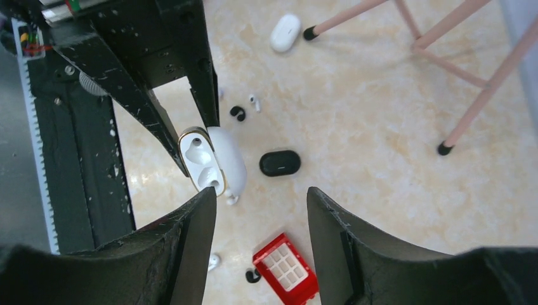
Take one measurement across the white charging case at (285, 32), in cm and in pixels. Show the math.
Real span ≈ 3.7 cm
Edges: (275, 27), (295, 38)
Span in pixels = √((295 - 275)² + (38 - 27)²) = 23 px
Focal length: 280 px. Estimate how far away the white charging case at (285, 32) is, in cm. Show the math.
Distance from the camera = focal length · real span / span in pixels = 280 · 3.7 / 23 = 45.0 cm
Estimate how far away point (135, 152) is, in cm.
44.4
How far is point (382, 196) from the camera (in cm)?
46.0
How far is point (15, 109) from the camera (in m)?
0.434
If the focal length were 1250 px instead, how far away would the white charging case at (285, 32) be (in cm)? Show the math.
Distance from the camera = focal length · real span / span in pixels = 1250 · 3.7 / 23 = 201.1 cm
